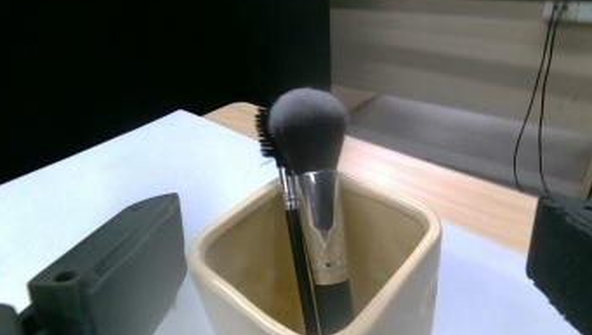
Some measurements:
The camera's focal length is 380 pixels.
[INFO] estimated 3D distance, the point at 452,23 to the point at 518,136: 45 cm
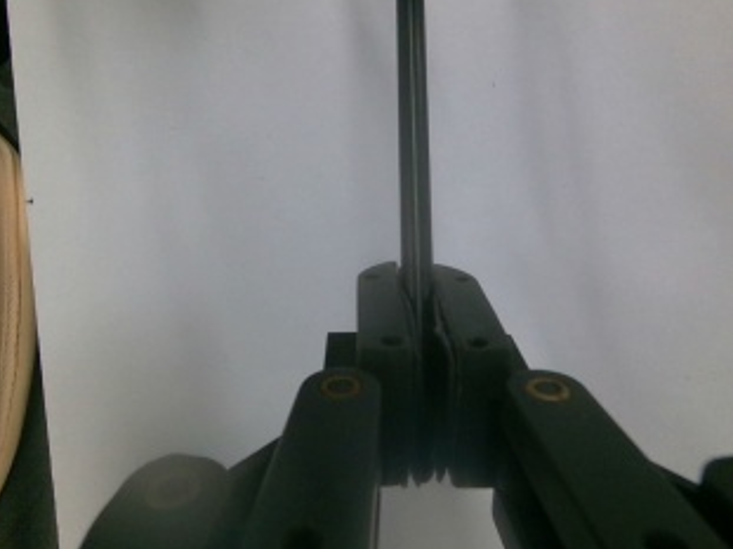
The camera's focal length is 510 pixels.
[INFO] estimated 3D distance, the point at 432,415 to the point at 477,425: 1 cm
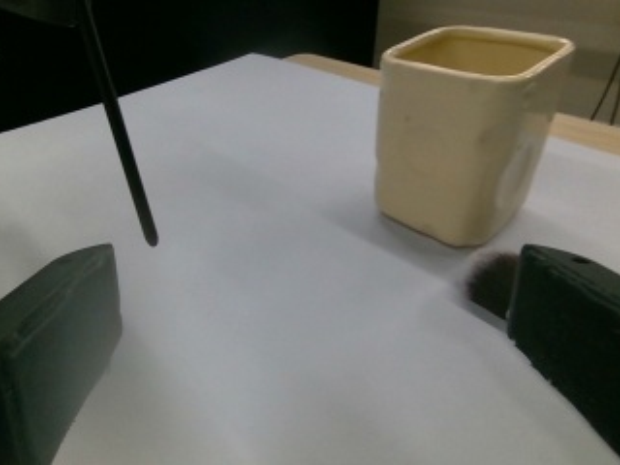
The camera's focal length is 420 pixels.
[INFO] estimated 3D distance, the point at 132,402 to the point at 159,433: 2 cm
